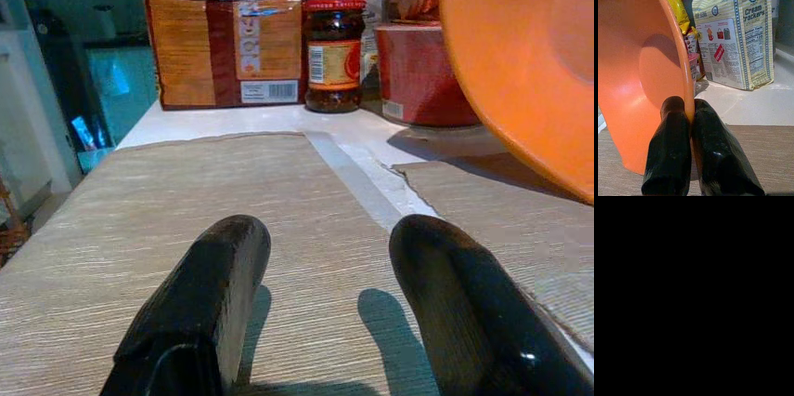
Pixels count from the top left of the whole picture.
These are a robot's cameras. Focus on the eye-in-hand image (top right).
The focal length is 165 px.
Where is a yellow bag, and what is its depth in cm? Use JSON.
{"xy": [735, 43], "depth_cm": 29.0}
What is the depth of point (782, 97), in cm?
26.9
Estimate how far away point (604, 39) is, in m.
0.21
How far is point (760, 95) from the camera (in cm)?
29.1
